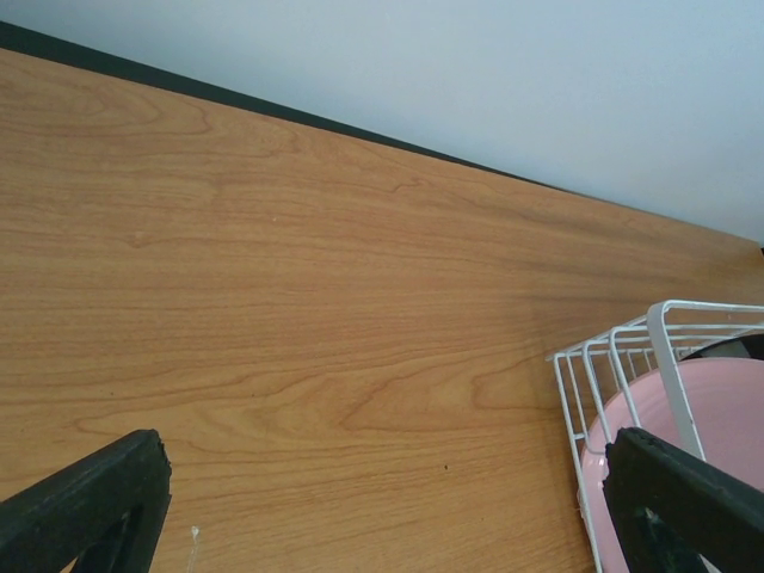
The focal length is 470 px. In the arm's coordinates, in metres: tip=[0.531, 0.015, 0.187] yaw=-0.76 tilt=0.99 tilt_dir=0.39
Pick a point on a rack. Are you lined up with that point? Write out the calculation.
Rack: at (638, 352)
Going straight down, the gripper lands at: (199, 482)
Error right in the image ≈ 0.396 m
Error up in the image ≈ 0.128 m
Image right, in the arm's axes = (cos(yaw), sin(yaw)) = (cos(-0.76), sin(-0.76)) = (0.725, -0.689)
Image up, in the arm's axes = (-sin(yaw), cos(yaw)) = (0.689, 0.725)
Move = error right · image right + error up · image up = 0.396 · (0.725, -0.689) + 0.128 · (0.689, 0.725) = (0.375, -0.180) m
Goal = tip + move = (0.531, 0.015) + (0.375, -0.180) = (0.906, -0.165) m
Distance to move = √(0.375² + (-0.180)²) = 0.416 m
Lined up (within 0.02 m)? 0.416 ≥ 0.02, so no
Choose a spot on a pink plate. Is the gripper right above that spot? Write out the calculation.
Pink plate: at (725, 387)
Going straight down, the gripper lands at: (199, 482)
Error right in the image ≈ 0.285 m
Error up in the image ≈ 0.059 m
Image right, in the arm's axes = (cos(yaw), sin(yaw)) = (cos(-0.76), sin(-0.76)) = (0.725, -0.689)
Image up, in the arm's axes = (-sin(yaw), cos(yaw)) = (0.689, 0.725)
Move = error right · image right + error up · image up = 0.285 · (0.725, -0.689) + 0.059 · (0.689, 0.725) = (0.247, -0.154) m
Goal = tip + move = (0.531, 0.015) + (0.247, -0.154) = (0.778, -0.139) m
Distance to move = √(0.247² + (-0.154)²) = 0.291 m
Lined up (within 0.02 m)? 0.291 ≥ 0.02, so no
